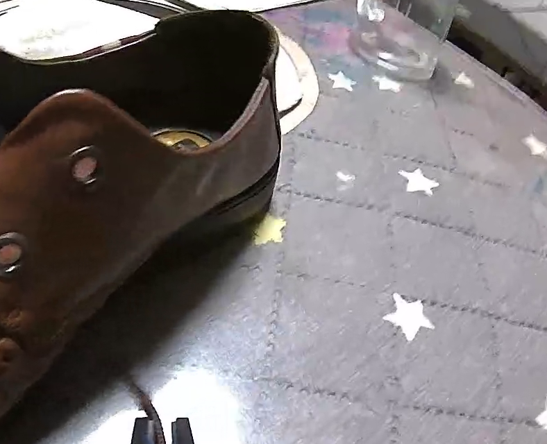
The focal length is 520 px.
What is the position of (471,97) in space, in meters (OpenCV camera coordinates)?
(0.170, -0.108, 0.409)

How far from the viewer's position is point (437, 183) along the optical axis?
1.000ft

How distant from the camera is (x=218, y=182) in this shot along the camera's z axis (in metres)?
0.176

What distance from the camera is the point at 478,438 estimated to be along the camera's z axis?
19.0 centimetres

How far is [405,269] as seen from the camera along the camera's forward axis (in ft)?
0.810

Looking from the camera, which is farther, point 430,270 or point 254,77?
point 430,270

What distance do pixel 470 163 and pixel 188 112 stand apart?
19.7 cm

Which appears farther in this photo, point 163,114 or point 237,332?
point 163,114

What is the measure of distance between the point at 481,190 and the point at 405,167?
2.12 inches

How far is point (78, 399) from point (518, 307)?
0.217 metres

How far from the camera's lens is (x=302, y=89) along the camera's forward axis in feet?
1.133

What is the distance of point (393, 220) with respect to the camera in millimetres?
270

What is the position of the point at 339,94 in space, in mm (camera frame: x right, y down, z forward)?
(48, -89, 354)

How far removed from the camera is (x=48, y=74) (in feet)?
0.584

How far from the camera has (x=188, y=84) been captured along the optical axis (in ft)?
0.743

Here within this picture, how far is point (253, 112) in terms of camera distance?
7.06 inches

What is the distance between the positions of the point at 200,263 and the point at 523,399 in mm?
161

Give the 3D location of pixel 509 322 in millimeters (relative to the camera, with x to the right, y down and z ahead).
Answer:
(121, 45, 239)

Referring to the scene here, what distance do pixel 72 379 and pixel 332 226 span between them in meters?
0.144

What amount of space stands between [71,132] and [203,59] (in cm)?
11.4

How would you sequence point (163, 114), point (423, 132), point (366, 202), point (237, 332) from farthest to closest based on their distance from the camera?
point (423, 132)
point (366, 202)
point (163, 114)
point (237, 332)

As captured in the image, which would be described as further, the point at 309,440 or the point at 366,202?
the point at 366,202

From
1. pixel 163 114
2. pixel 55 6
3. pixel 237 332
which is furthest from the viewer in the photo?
pixel 55 6
